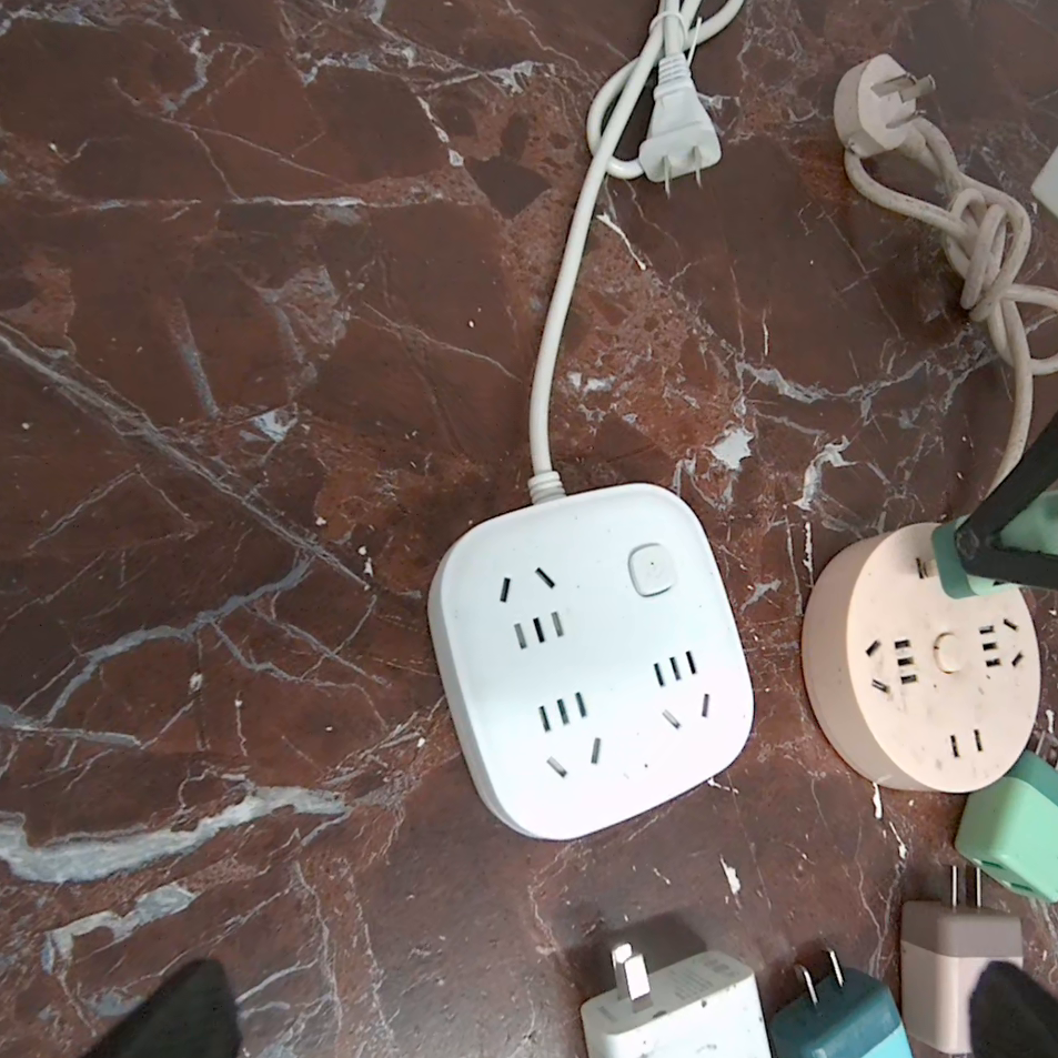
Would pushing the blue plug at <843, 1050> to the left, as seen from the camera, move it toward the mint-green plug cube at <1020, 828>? No
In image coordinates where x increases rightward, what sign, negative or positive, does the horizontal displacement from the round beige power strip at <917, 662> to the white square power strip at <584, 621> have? Negative
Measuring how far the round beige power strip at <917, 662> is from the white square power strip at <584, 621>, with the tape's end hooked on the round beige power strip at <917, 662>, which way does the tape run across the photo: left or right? Left
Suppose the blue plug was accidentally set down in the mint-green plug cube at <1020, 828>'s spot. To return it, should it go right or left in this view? Left
